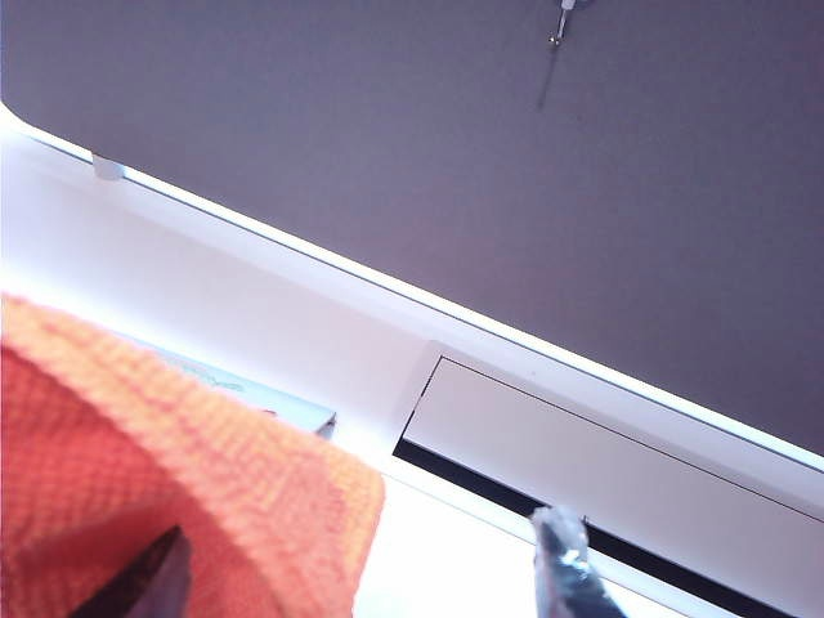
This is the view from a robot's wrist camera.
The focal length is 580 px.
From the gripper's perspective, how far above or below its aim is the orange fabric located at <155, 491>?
Go 1.2 cm up.

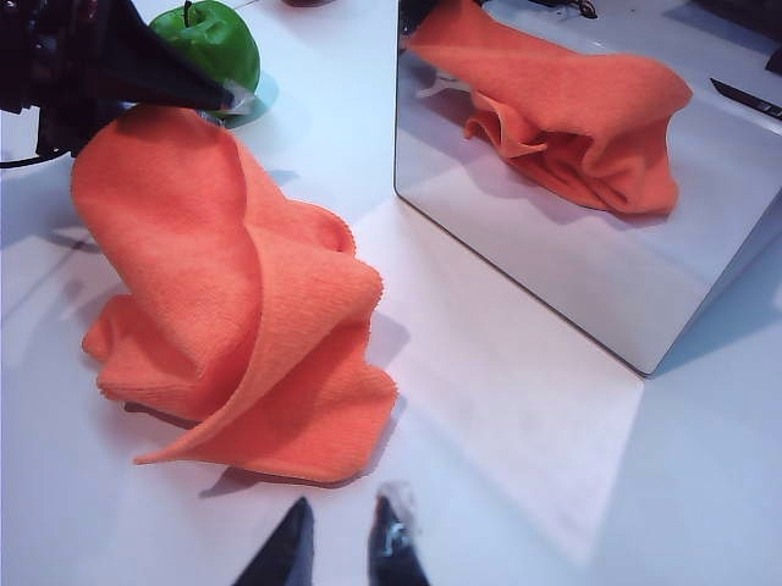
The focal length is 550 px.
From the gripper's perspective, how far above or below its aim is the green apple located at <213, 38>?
Go 3.0 cm up.

